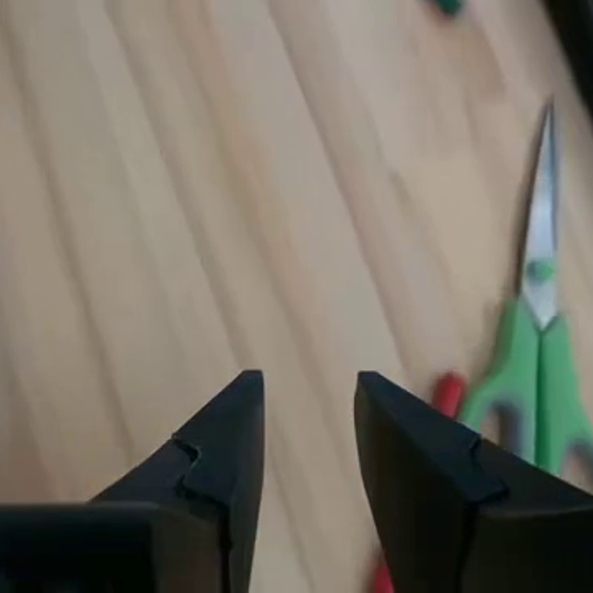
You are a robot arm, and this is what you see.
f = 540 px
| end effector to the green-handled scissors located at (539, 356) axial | 84 mm |
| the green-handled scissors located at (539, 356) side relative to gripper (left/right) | Right |
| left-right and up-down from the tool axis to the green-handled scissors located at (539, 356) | 92 mm right; 34 mm down |
